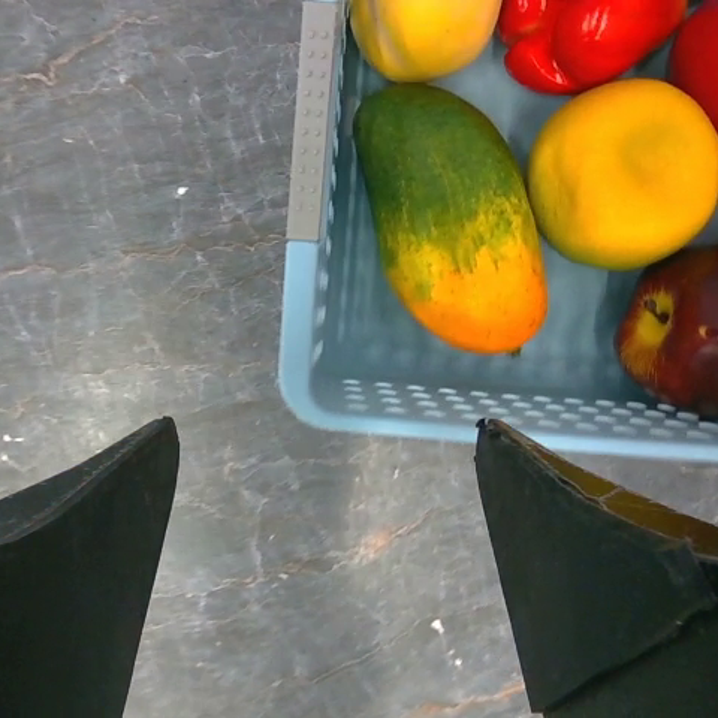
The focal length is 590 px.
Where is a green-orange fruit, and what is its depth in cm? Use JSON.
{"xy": [452, 210], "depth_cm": 22.6}
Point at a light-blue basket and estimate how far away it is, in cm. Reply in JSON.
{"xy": [310, 166], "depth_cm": 19.8}
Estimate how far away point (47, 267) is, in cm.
28.3
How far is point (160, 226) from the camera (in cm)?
28.2
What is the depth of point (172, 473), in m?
0.145
